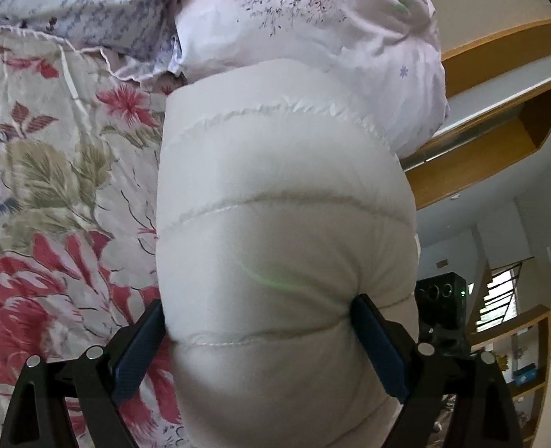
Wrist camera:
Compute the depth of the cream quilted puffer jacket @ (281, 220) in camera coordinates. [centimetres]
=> Looks like 9.0 centimetres.
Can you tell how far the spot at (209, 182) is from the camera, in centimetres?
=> The camera is 9.1 centimetres from the spot at (209, 182).
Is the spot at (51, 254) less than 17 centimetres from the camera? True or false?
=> true
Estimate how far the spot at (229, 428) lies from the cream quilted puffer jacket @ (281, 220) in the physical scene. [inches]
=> Just about 3.4 inches.
